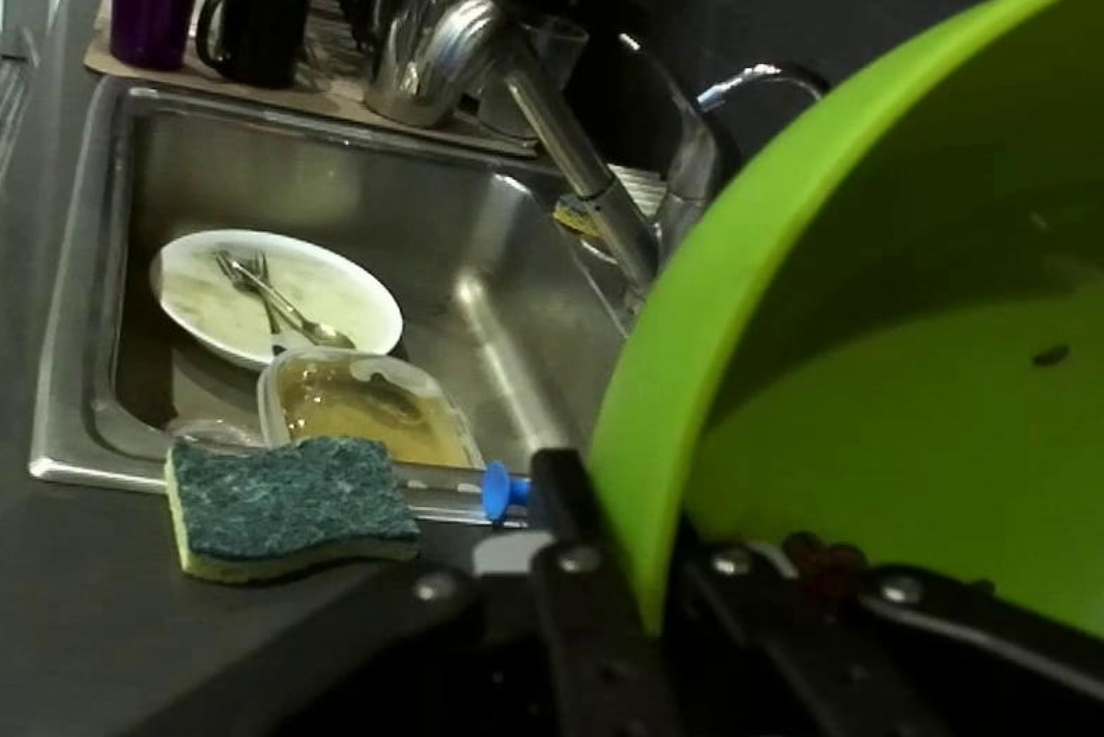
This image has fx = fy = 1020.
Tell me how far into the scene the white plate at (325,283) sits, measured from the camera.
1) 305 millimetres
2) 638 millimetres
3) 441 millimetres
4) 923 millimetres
4)
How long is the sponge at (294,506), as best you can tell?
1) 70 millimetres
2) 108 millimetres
2)
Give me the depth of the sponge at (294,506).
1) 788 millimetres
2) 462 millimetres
2)
